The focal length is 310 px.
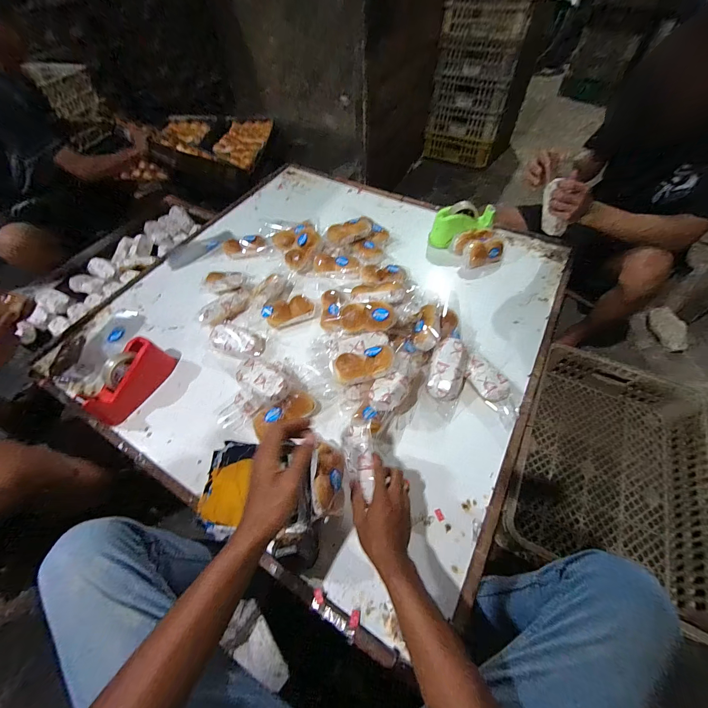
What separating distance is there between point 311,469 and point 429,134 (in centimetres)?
202.4

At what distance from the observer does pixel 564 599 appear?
16.08 inches

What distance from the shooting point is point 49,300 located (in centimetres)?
104.3

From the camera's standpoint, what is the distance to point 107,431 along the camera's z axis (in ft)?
2.33

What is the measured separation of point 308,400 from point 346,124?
2287 millimetres

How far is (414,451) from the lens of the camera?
0.66 m

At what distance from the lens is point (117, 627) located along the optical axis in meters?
0.40

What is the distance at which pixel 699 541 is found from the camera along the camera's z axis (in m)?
0.69

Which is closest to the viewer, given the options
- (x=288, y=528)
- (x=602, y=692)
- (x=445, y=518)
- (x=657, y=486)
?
(x=602, y=692)

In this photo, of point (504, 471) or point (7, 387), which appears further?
point (7, 387)

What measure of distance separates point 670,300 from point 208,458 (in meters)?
1.72

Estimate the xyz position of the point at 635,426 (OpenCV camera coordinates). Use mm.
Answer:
(847, 218, 929)

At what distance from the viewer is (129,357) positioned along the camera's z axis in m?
0.73

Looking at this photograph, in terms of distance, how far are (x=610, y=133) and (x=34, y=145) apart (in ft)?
6.41

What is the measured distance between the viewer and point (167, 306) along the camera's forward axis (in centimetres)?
93.9

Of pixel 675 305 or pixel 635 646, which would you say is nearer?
pixel 635 646

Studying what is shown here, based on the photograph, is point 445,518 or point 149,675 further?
point 445,518

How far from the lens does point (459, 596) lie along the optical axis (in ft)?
1.67

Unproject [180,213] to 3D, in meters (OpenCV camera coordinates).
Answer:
(-0.742, -0.600, 1.321)

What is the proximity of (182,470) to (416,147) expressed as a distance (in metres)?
1.91

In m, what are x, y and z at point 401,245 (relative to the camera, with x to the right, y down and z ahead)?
(0.160, -0.369, 1.048)

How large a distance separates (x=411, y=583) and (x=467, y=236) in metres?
0.92

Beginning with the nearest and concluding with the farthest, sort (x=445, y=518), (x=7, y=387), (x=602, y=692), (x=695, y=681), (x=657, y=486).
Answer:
(x=602, y=692) < (x=445, y=518) < (x=695, y=681) < (x=657, y=486) < (x=7, y=387)
